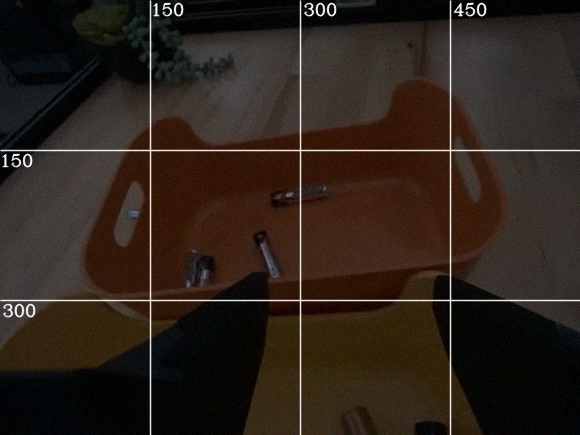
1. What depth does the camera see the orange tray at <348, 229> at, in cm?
27.1 cm
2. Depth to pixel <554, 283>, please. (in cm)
21.9 cm
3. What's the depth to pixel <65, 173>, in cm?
39.2 cm
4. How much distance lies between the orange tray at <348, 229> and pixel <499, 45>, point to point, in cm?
28.7 cm
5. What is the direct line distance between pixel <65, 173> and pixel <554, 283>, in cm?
42.0 cm
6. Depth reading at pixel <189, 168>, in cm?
28.6 cm
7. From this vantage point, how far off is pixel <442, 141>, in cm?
23.5 cm
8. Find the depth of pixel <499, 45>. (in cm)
39.4 cm
